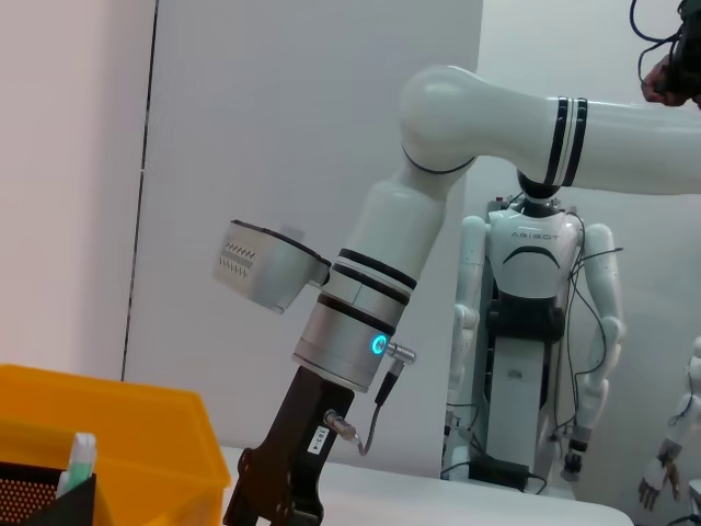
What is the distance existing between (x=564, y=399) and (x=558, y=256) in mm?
521

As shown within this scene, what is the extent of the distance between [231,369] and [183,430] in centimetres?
29.7

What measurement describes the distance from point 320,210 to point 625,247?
6.568 feet

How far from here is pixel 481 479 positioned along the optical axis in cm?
233.9

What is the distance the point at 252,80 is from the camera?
799mm

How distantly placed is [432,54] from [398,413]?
0.41 metres

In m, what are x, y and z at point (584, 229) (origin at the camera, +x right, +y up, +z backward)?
(0.800, 0.121, -2.230)

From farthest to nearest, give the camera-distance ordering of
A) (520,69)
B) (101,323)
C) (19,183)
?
(520,69)
(101,323)
(19,183)

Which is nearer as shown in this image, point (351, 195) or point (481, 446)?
point (351, 195)

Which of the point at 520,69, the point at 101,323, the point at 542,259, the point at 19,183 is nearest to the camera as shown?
the point at 19,183

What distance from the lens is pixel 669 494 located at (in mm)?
2471

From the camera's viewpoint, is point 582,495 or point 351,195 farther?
point 582,495

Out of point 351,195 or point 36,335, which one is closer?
point 36,335

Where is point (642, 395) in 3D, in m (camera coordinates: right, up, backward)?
(1.100, -0.476, -2.479)

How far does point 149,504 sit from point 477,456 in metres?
2.01

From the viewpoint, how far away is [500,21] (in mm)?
2518

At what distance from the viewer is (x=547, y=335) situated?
7.391ft

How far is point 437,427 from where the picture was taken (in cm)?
76.6

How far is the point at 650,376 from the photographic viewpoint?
2.47 meters

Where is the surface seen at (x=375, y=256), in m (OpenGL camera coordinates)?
(0.024, 0.007, -0.502)

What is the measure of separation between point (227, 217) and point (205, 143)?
94mm

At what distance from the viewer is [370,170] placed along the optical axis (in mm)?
776

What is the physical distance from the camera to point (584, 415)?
7.028 ft
